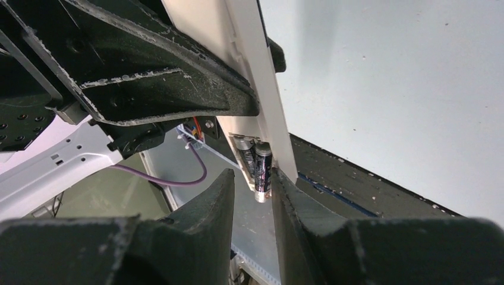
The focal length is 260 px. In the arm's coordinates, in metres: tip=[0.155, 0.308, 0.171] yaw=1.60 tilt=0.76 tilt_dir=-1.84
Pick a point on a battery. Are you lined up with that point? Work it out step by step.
Battery: at (243, 142)
Where the gripper would land if lowered straight down: (254, 171)
Gap right in the picture ≈ -0.003 m
Gap up in the picture ≈ 0.022 m
Picture right, in the arm's axes = (cos(yaw), sin(yaw)) = (cos(1.60), sin(1.60)) = (-0.029, 1.000)
Picture up, in the arm's axes = (-sin(yaw), cos(yaw)) = (-1.000, -0.029)
Move = gap right × picture right + gap up × picture up = -0.003 × (-0.029, 1.000) + 0.022 × (-1.000, -0.029) = (-0.022, -0.004) m
New position = tip + move = (0.155, 0.308) + (-0.022, -0.004) = (0.133, 0.304) m
Distance to move = √((-0.022)² + (-0.004)²) = 0.022 m
Lined up (within 0.02 m)? 0.022 ≥ 0.02, so no
